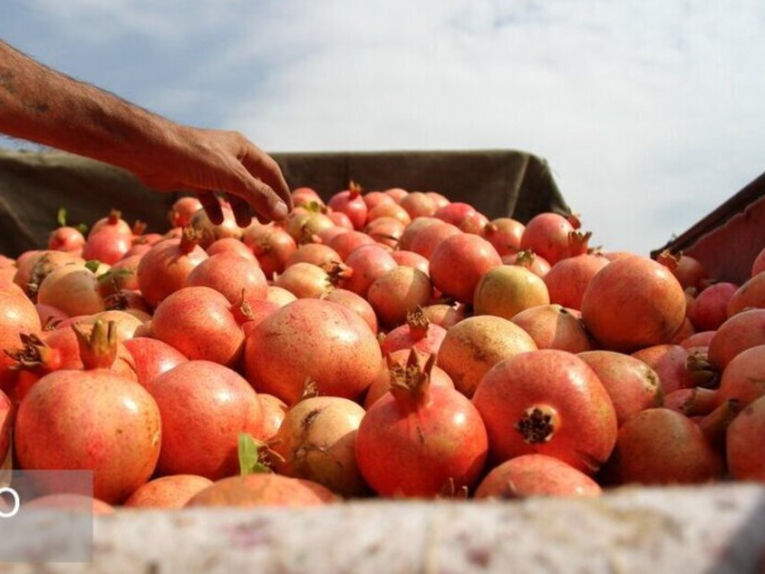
Question: Which one is farther, camera-wise: the red pomegranate seen at (547, 409) or the pomegranate seen at (263, 493)?
Answer: red pomegranate

Question: Which of these is closer to the viewer: the surface at (571, 444) or the surface at (624, 554)?
Answer: surface at (624, 554)

Question: What's the distance to the surface at (217, 452) from the camera position? I need it in cm. Roughly is fine.
Answer: 64

Question: depth of the surface at (230, 316)
I need it in cm. Roughly is fine.
Answer: 83

Question: Distance from the red pomegranate seen at (547, 409) to the surface at (217, 452)? I need it in cm. Roughly is fine.
Answer: 22

Question: Judging from the image, how far is the surface at (230, 316) from the pomegranate seen at (263, 493)? I need it in cm. Roughly is fine.
Answer: 35

Question: Tell me the distance between the surface at (624, 554) and the surface at (571, 444). I need it in cm. Roughly is fine.
Answer: 25

